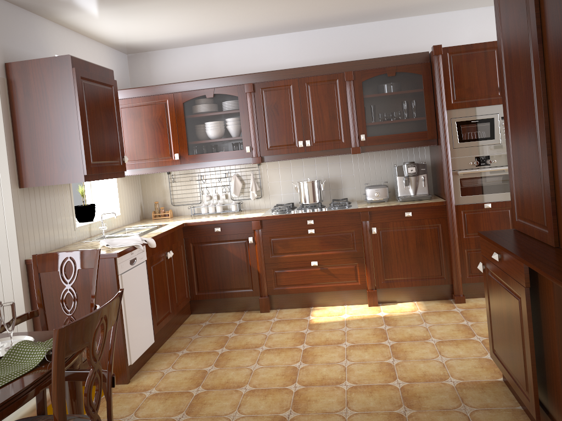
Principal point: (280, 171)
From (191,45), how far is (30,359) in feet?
12.1

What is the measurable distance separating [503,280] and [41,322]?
2156 mm

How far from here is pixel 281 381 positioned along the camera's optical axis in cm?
279

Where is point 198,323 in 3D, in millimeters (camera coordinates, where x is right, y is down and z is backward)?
(-677, 1242, -3975)

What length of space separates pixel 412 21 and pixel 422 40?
195 mm

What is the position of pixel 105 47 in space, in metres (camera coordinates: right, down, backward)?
(-1.57, -1.11, -4.34)

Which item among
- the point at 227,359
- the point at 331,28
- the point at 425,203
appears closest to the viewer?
the point at 227,359

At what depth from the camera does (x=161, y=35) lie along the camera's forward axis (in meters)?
4.21

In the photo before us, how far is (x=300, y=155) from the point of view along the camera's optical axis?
4.15m

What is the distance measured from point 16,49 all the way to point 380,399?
3.02 m

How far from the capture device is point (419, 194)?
4120 millimetres

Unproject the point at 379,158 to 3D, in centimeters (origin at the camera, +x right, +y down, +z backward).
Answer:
(91, -13, -450)

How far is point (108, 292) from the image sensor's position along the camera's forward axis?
2948mm

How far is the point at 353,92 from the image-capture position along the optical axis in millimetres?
4046

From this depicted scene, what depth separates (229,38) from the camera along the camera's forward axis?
4553mm

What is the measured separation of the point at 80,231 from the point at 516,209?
2969 mm

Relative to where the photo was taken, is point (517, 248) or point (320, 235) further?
point (320, 235)

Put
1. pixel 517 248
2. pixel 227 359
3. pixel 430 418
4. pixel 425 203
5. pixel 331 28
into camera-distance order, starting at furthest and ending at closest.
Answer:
1. pixel 331 28
2. pixel 425 203
3. pixel 227 359
4. pixel 430 418
5. pixel 517 248

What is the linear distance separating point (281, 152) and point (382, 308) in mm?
1526

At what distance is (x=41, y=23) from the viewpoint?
11.2ft

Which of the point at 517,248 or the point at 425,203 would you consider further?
the point at 425,203

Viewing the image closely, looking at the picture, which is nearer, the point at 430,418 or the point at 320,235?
the point at 430,418

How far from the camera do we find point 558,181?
1968mm
